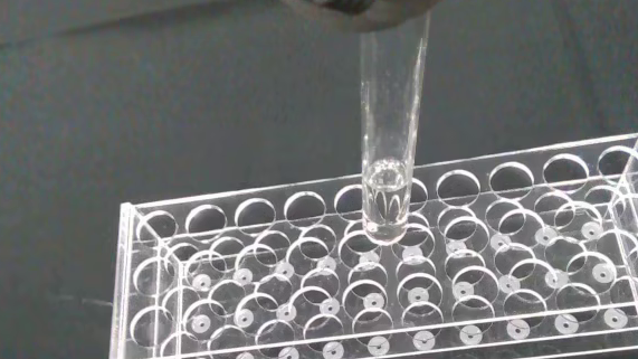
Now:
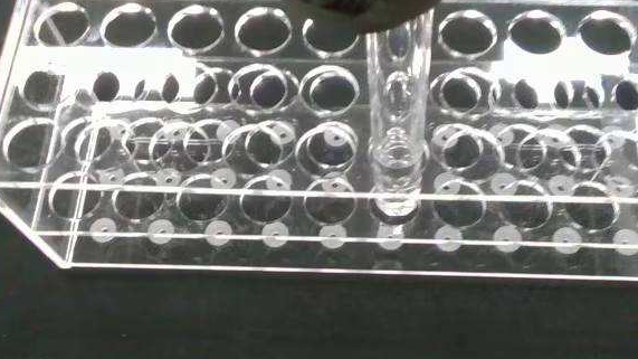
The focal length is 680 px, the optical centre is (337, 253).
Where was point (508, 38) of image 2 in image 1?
[490, 187]
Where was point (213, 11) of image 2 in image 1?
[265, 200]
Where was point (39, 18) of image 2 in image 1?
[139, 224]
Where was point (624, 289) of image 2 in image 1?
[618, 358]
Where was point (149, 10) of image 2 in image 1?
[217, 207]
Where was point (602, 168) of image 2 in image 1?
[584, 264]
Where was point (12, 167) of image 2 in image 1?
[139, 347]
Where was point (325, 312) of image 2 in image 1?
out of view
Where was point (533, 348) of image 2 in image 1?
out of view
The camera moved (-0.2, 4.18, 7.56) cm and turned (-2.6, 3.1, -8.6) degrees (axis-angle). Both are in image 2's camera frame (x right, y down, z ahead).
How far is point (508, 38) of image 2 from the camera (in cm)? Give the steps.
In image 1: (490, 187)
Lens distortion: small
Corrected for the turn = (490, 187) rotated by (2.6, -3.1, 8.6) degrees = (463, 177)
Shift in y = 177 - 38 = 139 px
Pixels from centre = 177 - 253 = -76 px
Depth = (focal length × move down - pixels from centre × move ahead) / shift = (680 × 4.18 - (-76) × 7.56) / 139 = (2842.4 - (-574.56)) / 139 = 3416.96 / 139 = 24.6 cm
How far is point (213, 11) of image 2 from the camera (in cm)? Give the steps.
In image 1: (265, 200)
Lens distortion: small
Corrected for the turn = (265, 200) rotated by (2.6, -3.1, 8.6) degrees = (238, 155)
Shift in y = 155 - 11 = 144 px
Pixels from centre = 155 - 253 = -98 px
Depth = (focal length × move down - pixels from centre × move ahead) / shift = (680 × 4.18 - (-98) × 7.56) / 144 = (2842.4 - (-740.88)) / 144 = 3583.28 / 144 = 24.9 cm
